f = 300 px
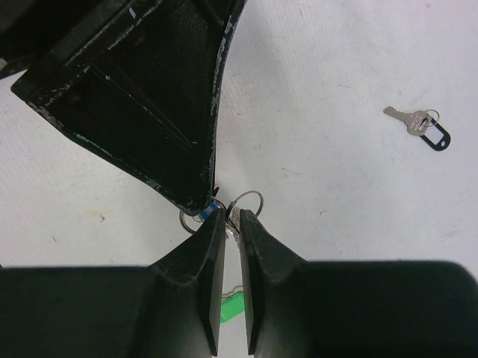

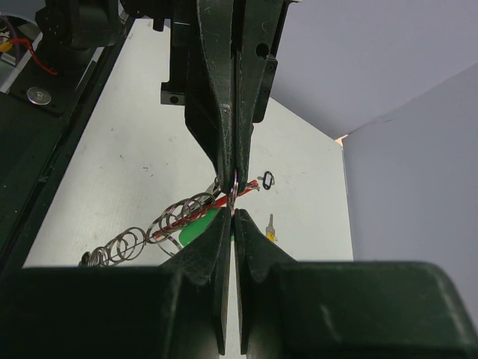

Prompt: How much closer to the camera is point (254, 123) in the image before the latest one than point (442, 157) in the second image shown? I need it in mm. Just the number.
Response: 418

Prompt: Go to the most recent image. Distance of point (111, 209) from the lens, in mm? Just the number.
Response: 438

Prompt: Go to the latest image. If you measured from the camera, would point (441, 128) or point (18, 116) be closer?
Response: point (18, 116)

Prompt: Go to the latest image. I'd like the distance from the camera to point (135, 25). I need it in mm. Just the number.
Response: 605

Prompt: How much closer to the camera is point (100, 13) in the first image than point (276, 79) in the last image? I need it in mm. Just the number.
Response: 742

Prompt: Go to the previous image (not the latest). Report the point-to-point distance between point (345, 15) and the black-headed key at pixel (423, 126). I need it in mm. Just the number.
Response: 142

